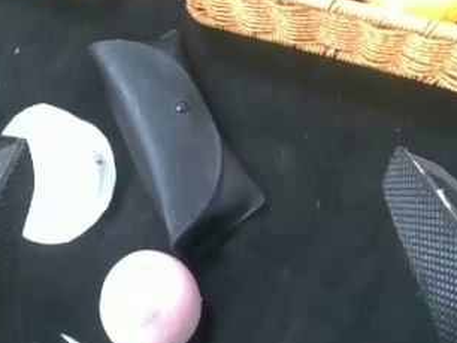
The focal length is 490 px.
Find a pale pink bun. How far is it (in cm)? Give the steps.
Position in the image: (151, 304)
Opposite edges: (100, 304), (200, 304)
Size in pixels = 200 - 100 = 100 px
Actual size ~ 6.5 cm
Distance = focal length * actual size / size in pixels = 490 * 6.5 / 100 = 31.9 cm
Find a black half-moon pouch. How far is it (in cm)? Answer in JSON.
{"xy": [197, 182], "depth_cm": 32.3}
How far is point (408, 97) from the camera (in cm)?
32.4
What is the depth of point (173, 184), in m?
0.33
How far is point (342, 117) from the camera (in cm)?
33.5
